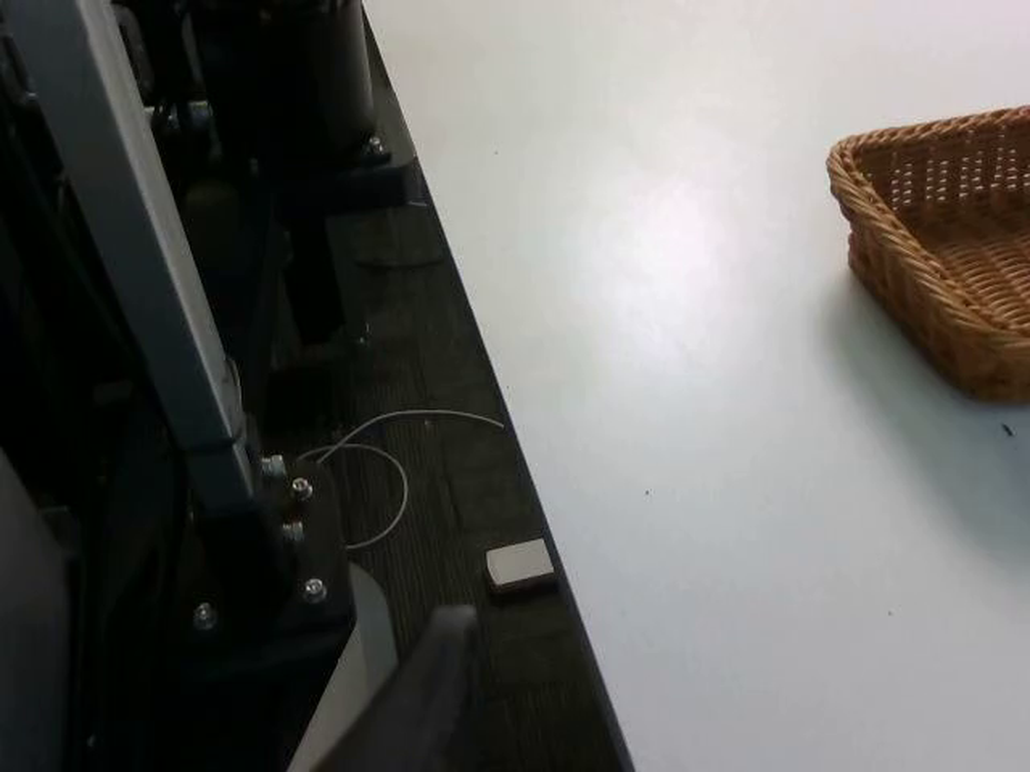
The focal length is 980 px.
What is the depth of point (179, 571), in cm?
37.7
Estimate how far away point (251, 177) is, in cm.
56.2
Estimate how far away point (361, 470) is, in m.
1.504
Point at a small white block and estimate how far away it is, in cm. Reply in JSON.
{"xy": [519, 563], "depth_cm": 132.7}
